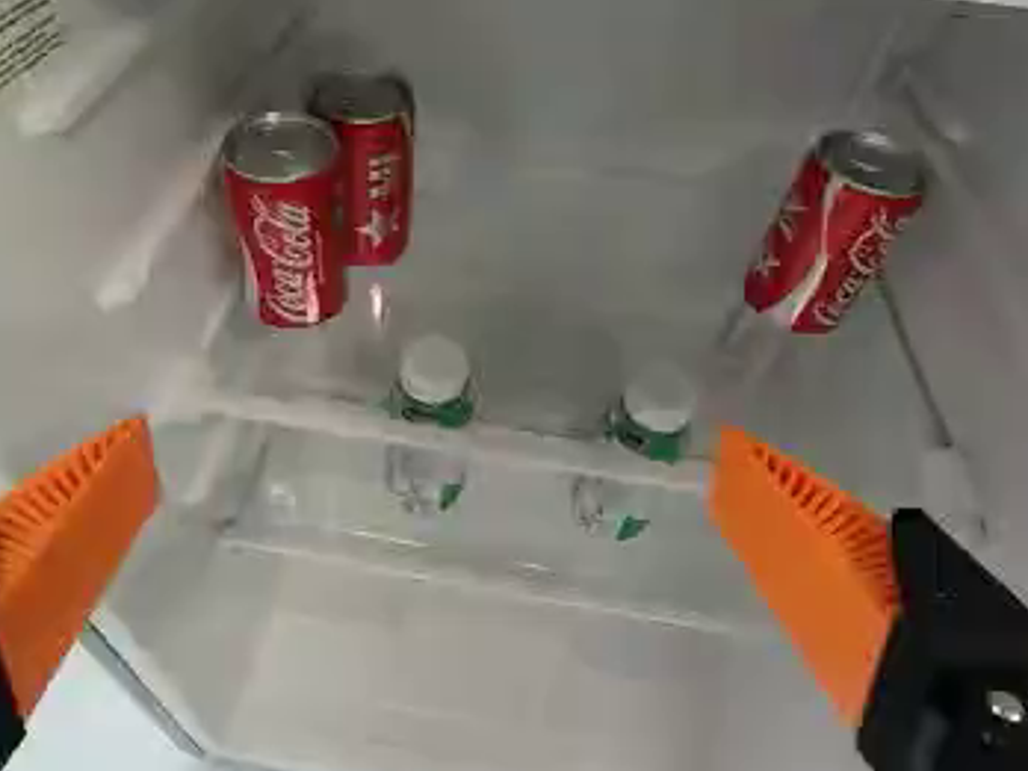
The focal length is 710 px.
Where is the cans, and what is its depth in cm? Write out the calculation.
Pixel: (288, 255)
Opposite edges: (279, 110), (288, 328)
Apparent span = √((288 - 279)² + (328 - 110)²) = 218 px
Physical span ≈ 11.3 cm
Depth = focal length × physical span / apparent span = 710 × 11.3 / 218 = 36.8 cm
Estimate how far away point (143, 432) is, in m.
0.175
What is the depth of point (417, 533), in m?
0.498
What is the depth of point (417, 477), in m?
0.459
